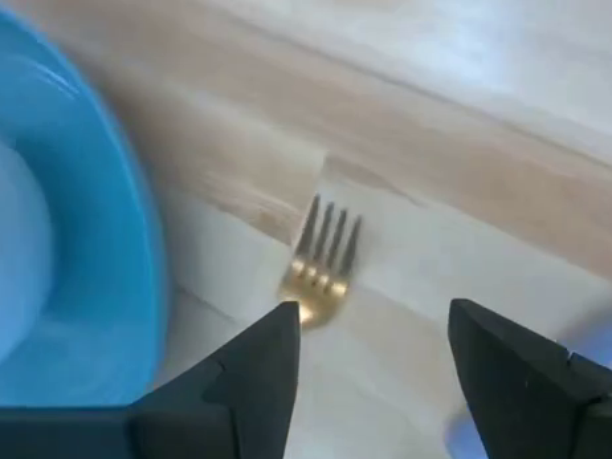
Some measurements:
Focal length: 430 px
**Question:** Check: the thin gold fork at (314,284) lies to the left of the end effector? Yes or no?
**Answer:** yes

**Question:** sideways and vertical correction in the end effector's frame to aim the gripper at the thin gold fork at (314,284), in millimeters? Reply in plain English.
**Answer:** Move the gripper 20 millimeters to the left and 28 millimeters down.

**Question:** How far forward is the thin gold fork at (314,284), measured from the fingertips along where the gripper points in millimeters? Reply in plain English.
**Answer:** 72 millimeters along the approach axis.

